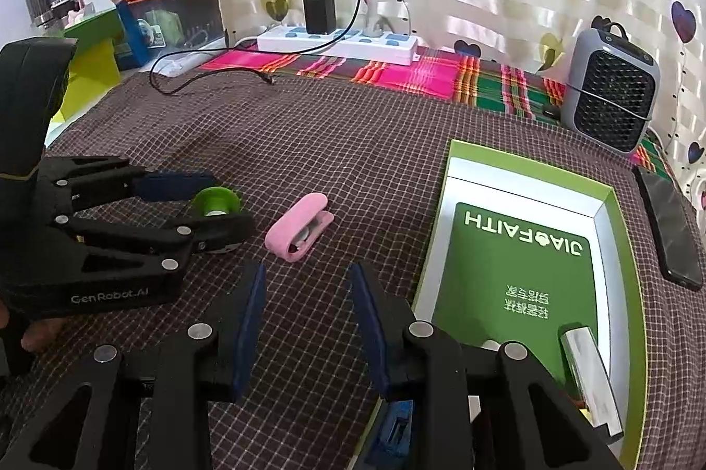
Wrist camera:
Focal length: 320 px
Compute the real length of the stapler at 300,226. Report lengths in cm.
4.6 cm
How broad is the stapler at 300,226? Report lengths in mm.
27 mm
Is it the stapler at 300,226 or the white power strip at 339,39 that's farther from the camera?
the white power strip
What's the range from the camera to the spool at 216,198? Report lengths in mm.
208 mm
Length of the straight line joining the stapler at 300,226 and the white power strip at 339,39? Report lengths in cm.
36.1 cm
